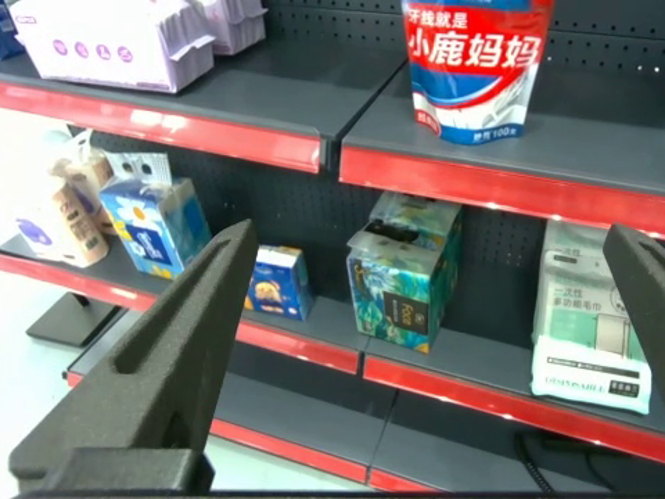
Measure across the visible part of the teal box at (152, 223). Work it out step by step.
True span ≈ 14.4 cm
Opposite edges: (122, 239), (197, 201)
Apparent span = √((197 - 122)² + (239 - 201)²) = 84 px
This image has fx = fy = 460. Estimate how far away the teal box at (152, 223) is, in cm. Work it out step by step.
Depth = focal length × true span / apparent span = 460 × 14.4 / 84 = 78.9 cm
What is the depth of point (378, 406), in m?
1.026
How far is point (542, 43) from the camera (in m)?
0.431
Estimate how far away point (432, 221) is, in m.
0.694
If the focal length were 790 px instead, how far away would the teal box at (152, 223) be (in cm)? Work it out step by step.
Depth = focal length × true span / apparent span = 790 × 14.4 / 84 = 135.4 cm
